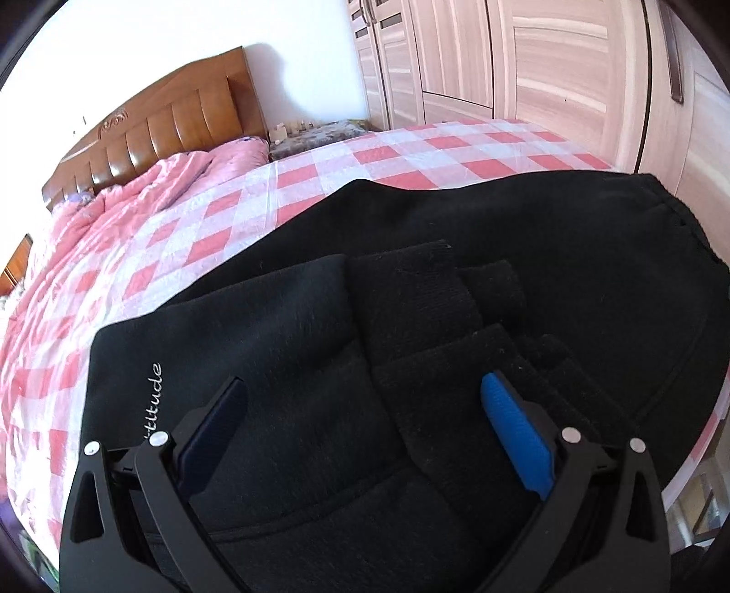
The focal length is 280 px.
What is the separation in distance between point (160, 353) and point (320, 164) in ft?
1.045

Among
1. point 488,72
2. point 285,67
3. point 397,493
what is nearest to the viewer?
point 397,493

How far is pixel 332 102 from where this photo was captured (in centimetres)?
136.9

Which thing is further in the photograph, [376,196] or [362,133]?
[362,133]

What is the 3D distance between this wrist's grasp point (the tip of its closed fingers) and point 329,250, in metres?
0.097

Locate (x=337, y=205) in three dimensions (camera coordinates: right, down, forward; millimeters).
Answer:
(-21, -75, 214)

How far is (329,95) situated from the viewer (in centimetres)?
132.8

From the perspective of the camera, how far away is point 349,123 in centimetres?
135.1

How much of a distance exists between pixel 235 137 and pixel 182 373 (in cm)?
149.7

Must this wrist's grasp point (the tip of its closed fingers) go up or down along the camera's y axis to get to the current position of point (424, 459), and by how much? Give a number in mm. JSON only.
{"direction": "down", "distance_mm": 23}

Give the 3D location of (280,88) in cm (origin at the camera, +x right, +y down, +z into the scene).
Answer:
(-47.2, -120.1, 122.2)

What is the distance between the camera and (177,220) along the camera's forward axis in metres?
0.355

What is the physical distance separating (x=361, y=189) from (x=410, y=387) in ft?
0.566

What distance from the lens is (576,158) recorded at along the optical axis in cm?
30.6

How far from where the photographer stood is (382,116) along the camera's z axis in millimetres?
1256

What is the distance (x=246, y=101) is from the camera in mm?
1147

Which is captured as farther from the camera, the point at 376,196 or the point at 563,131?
the point at 563,131

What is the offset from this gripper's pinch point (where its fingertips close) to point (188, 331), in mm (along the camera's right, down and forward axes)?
(-106, -16, 17)

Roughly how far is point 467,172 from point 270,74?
1539 mm

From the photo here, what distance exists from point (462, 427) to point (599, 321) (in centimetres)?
12.4

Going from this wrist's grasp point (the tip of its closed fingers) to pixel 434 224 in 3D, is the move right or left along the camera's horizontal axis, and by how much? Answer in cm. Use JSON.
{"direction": "right", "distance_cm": 5.1}

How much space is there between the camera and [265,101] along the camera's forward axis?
125.0cm

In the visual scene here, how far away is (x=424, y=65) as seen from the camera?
2.265 ft

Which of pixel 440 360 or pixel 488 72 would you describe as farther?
pixel 488 72

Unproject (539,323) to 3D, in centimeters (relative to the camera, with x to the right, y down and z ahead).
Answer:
(10.3, 1.4, 14.3)

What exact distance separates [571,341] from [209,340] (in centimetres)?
20.9

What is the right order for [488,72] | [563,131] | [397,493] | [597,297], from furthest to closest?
[488,72] > [563,131] > [597,297] > [397,493]
